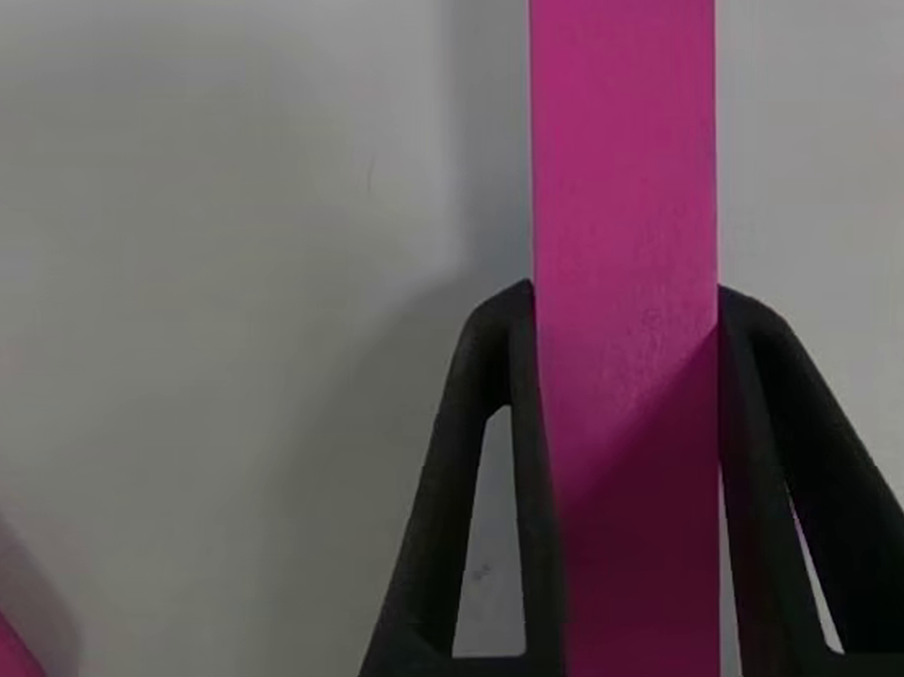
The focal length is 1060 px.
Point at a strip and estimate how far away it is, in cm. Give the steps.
Location: (625, 115)
Edge pixels: (534, 319), (716, 316)
Size in pixels = sqrt((716 - 534)**2 + (319 - 316)**2) = 182 px
Physical size ~ 1.9 cm
Distance = focal length * physical size / size in pixels = 1060 * 1.9 / 182 = 11.1 cm
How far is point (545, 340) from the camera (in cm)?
11.4
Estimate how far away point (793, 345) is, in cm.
11.3
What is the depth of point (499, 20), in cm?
14.7
